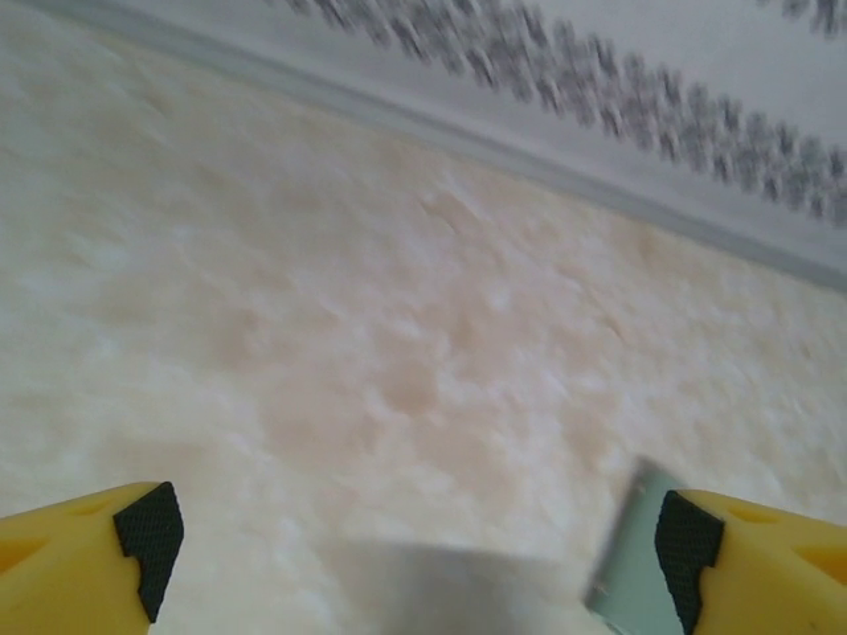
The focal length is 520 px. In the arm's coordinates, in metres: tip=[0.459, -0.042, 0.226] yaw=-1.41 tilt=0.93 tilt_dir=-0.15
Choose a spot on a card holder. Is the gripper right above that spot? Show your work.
Card holder: pixel (627, 556)
Where the gripper would land: (265, 536)
Gap right in the image: about 0.236 m
Gap up in the image: about -0.009 m
Image right, in the arm's axes = (cos(yaw), sin(yaw)) = (cos(-1.41), sin(-1.41)) = (0.160, -0.987)
Image up, in the arm's axes = (-sin(yaw), cos(yaw)) = (0.987, 0.160)
Move = gap right * image right + gap up * image up = 0.236 * (0.160, -0.987) + (-0.009) * (0.987, 0.160) = (0.029, -0.234) m
New position = tip + move = (0.459, -0.042) + (0.029, -0.234) = (0.488, -0.276) m
Length of the move = sqrt(0.029^2 + (-0.234)^2) = 0.236 m
Lined up (within 0.02 m)? 0.236 >= 0.02, so no
